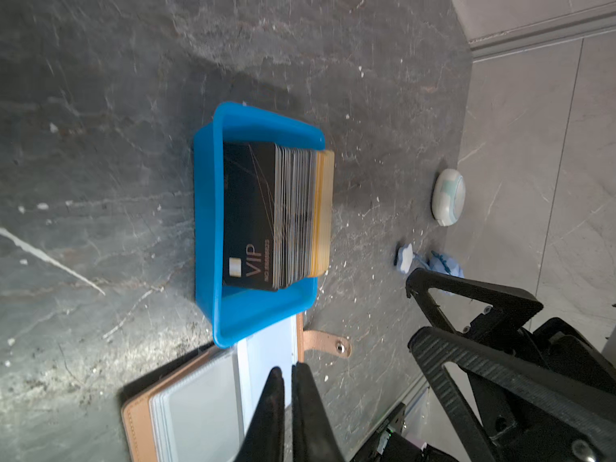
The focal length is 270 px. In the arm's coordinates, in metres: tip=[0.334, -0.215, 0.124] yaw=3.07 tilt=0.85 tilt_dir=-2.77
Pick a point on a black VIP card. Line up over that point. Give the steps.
Black VIP card: pixel (249, 159)
Spot straight below the gripper: (158, 296)
Error right in the image ≈ 0.043 m
Error up in the image ≈ 0.079 m
Image right, in the arm's axes = (cos(yaw), sin(yaw)) = (cos(3.07), sin(3.07)) = (-0.997, 0.072)
Image up, in the arm's axes = (-sin(yaw), cos(yaw)) = (-0.072, -0.997)
Move = error right × image right + error up × image up = 0.043 × (-0.997, 0.072) + 0.079 × (-0.072, -0.997) = (-0.049, -0.076) m
New position = tip + move = (0.334, -0.215) + (-0.049, -0.076) = (0.285, -0.291) m
Distance to move = √((-0.049)² + (-0.076)²) = 0.090 m
Already lined up (within 0.02 m)? 0.090 ≥ 0.02, so no
